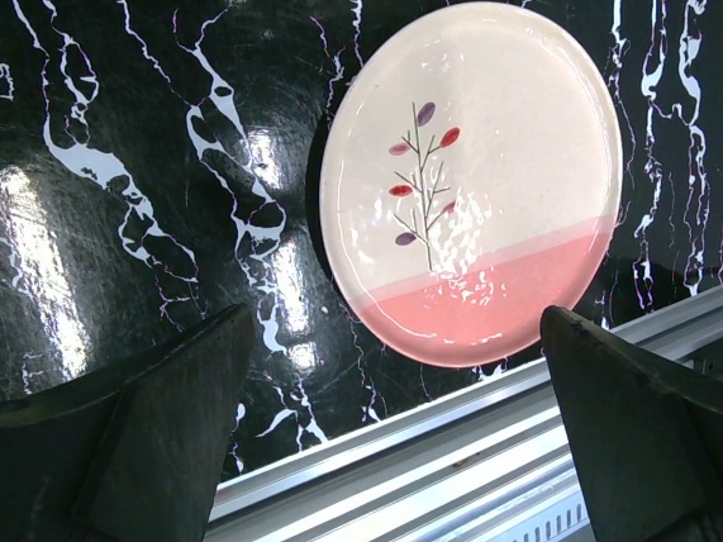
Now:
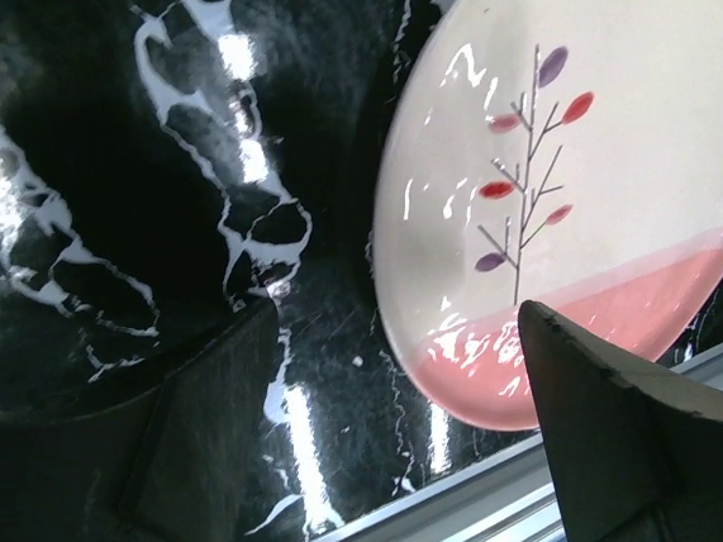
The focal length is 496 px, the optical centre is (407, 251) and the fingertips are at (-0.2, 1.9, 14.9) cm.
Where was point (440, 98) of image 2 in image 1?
[352, 136]
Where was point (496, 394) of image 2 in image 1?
[430, 337]
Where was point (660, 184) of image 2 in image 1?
[528, 185]
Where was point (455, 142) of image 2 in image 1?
[366, 162]
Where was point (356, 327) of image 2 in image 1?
[320, 284]
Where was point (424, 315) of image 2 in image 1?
[363, 276]
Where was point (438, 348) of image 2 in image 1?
[376, 300]
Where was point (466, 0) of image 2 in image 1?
[359, 81]
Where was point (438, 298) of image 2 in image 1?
[371, 264]
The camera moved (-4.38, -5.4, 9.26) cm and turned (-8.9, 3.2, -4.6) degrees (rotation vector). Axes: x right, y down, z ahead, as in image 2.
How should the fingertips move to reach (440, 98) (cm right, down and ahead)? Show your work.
Same point in image 1: (352, 136)
Lens distortion: small
Corrected for the turn = (352, 136) rotated by (8.9, -3.2, 4.6) degrees = (333, 44)
Parallax in x = 333 - 440 = -107 px
Pixels from centre = 333 - 407 = -74 px
Depth = (focal length * move right - pixels from centre * move ahead) / parallax = (496 * (-4.38) - (-74) * 9.26) / (-107) = (-2172.48 - (-685.24)) / (-107) = -1487.24 / (-107) = 13.9 cm
Right of the camera = (x - centre x) * depth / focal length = (440 - 407) * 13.9 / 496 = 0.9 cm
Down from the camera = (y - centre y) * depth / focal length = (98 - 251) * 13.9 / 496 = -4.3 cm
From the fingertips = (right, down, depth) - fingertips = (0.9, -4.3, 13.9) - (-0.2, 1.9, 14.9) = (1.1, -6.2, -1.0) cm
Would closing now pinch that exact spot? no
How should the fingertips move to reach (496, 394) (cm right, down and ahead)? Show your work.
Same point in image 1: (430, 337)
Lens distortion: small
Corrected for the turn = (430, 337) rotated by (8.9, -3.2, 4.6) degrees = (398, 260)
Parallax in y = 260 - 394 = -134 px
Pixels from centre = 260 - 251 = 9 px
Depth = (focal length * move down - pixels from centre * move ahead) / parallax = (496 * (-5.4) - 9 * 9.26) / (-134) = (-2678.4 - 83.34) / (-134) = -2761.74 / (-134) = 20.6 cm
Right of the camera = (x - centre x) * depth / focal length = (496 - 407) * 20.6 / 496 = 3.7 cm
Down from the camera = (y - centre y) * depth / focal length = (394 - 251) * 20.6 / 496 = 5.9 cm
From the fingertips = (right, down, depth) - fingertips = (3.7, 5.9, 20.6) - (-0.2, 1.9, 14.9) = (3.9, 4.0, 5.7) cm
Would closing now pinch that exact spot? no
